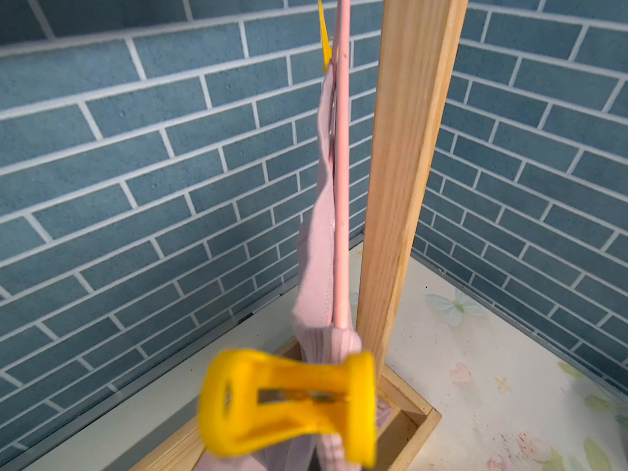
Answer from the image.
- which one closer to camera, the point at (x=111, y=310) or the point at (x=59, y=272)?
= point at (x=59, y=272)
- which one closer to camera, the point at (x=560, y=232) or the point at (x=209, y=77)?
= point at (x=209, y=77)
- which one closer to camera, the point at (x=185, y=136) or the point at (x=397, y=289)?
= point at (x=397, y=289)
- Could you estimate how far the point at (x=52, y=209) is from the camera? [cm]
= 34
